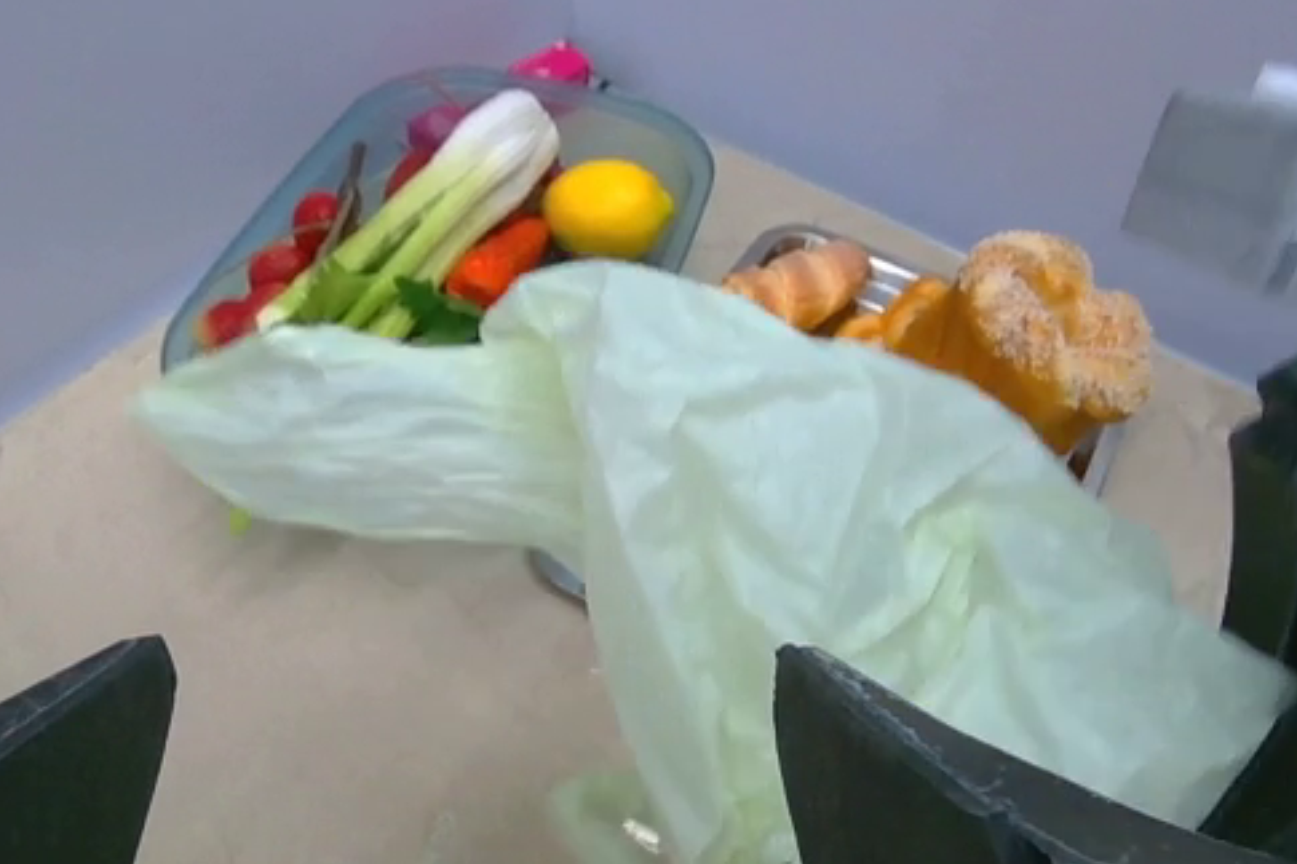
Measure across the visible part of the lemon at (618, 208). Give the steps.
Actual span: about 8.3 cm
Opposite edges: (544, 208), (672, 208)
Span in pixels = 672 - 544 = 128 px
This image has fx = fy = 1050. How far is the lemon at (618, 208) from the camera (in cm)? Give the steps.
Depth = focal length * actual span / span in pixels = 1050 * 8.3 / 128 = 68.1 cm
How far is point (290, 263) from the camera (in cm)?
56.3
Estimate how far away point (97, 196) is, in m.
0.607
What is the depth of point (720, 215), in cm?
75.1
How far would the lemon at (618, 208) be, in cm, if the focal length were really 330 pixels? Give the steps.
Depth = focal length * actual span / span in pixels = 330 * 8.3 / 128 = 21.4 cm
